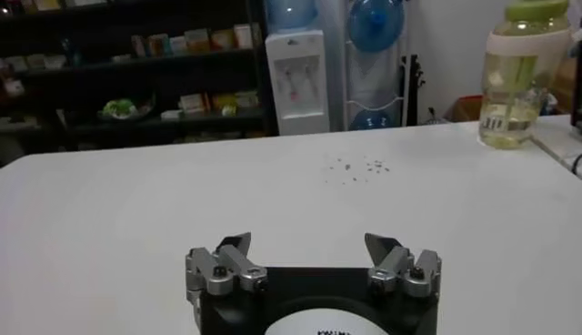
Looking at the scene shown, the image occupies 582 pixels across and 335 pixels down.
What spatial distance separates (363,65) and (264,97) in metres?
0.663

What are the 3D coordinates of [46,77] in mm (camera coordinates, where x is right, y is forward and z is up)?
(-1747, 2081, 640)

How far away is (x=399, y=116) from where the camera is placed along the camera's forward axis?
1777mm

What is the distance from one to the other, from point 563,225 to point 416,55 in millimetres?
1641

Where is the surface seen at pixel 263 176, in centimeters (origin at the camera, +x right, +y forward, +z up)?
(-5.9, 56.0, -1.4)

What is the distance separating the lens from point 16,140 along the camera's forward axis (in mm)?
2356

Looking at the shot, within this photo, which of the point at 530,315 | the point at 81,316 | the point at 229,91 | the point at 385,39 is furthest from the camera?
the point at 229,91

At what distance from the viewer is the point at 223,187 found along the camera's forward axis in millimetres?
540

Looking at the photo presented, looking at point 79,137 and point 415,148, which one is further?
point 79,137

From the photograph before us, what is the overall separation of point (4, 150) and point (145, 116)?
4.621 feet

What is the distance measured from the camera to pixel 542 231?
0.363 m

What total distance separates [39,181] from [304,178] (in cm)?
59.9

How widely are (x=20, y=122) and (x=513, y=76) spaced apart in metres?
2.960

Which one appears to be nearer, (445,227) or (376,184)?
(445,227)

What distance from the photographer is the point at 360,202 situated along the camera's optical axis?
0.458 m

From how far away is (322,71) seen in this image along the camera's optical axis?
157.3cm

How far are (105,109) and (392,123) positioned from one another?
1.809 metres

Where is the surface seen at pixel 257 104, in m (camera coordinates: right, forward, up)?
(-0.238, 1.934, 0.418)

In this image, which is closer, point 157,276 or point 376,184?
point 157,276

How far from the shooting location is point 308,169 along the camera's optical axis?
558 millimetres

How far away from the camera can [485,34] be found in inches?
67.94

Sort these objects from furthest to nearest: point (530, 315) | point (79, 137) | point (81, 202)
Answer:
point (79, 137), point (81, 202), point (530, 315)

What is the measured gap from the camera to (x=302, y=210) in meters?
0.458
